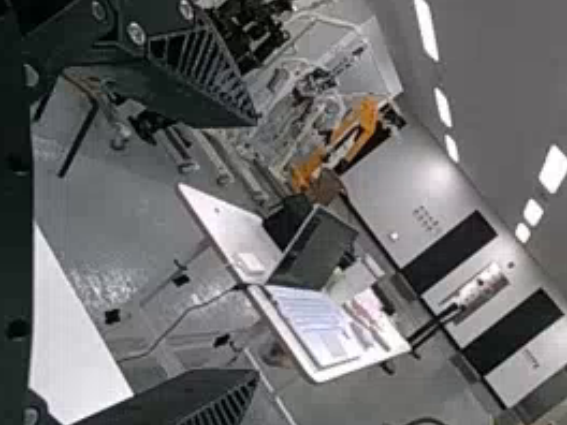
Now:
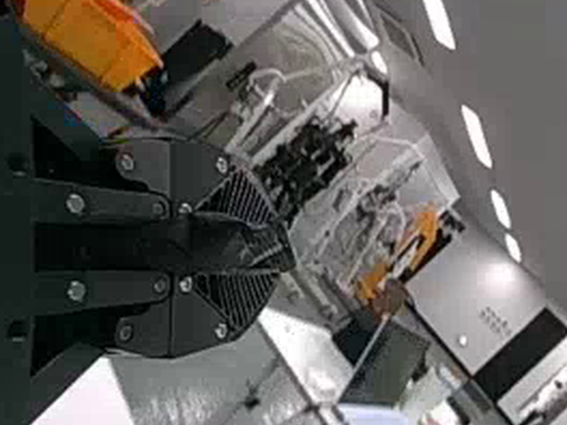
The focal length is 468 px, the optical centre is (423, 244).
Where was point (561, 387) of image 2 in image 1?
[482, 285]
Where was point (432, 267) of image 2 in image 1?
[369, 161]
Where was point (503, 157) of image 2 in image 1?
[450, 55]
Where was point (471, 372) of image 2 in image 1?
[399, 266]
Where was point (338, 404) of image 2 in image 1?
[266, 284]
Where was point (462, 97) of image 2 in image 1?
out of view
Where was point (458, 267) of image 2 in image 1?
[395, 163]
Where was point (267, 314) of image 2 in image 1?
[197, 194]
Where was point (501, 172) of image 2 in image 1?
[447, 71]
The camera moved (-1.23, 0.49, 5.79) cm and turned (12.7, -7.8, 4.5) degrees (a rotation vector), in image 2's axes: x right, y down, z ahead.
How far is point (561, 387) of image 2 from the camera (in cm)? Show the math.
Same point in image 1: (482, 285)
Lens distortion: small
With the camera's turn undone = (482, 285) rotated by (-12.7, 7.8, -4.5) degrees = (560, 388)
Parallax in x = 560 - 561 = -1 px, too small to triangulate
Depth ≈ 843.0 cm
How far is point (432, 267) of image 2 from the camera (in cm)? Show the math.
Same point in image 1: (369, 161)
Lens distortion: small
With the camera's turn undone = (369, 161) rotated by (-12.7, 7.8, -4.5) degrees = (431, 268)
Parallax in x = 431 - 432 = -1 px, too small to triangulate
Depth ≈ 875.3 cm
